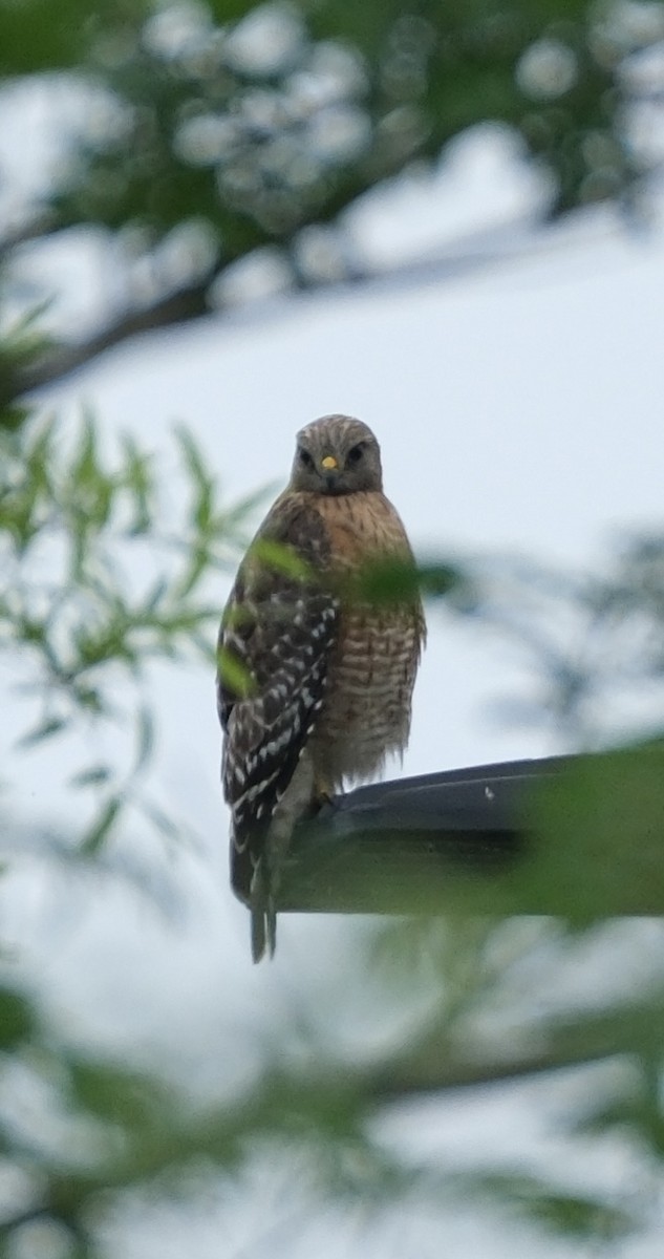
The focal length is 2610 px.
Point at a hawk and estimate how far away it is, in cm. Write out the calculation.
Pixel: (312, 657)
Opposite edges: (255, 959), (354, 420)
Size in pixels = √((354 − 255)² + (959 − 420)²) = 548 px
Actual size ≈ 42.0 cm
Depth = focal length × actual size ÷ size in pixels = 2610 × 42.0 ÷ 548 = 200.0 cm
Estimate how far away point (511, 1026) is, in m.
0.823
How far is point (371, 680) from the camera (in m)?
2.021
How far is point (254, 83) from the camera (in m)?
1.091
